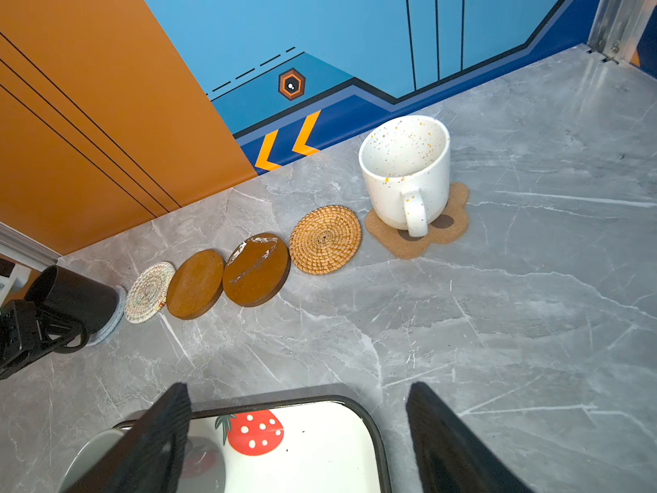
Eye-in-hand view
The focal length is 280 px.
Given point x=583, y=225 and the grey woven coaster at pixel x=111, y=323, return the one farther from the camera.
grey woven coaster at pixel x=111, y=323

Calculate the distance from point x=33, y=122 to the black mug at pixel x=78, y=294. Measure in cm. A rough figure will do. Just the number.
29

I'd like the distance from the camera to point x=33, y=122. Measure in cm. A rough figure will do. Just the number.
42

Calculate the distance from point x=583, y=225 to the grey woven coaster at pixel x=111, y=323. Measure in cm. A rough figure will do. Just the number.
66

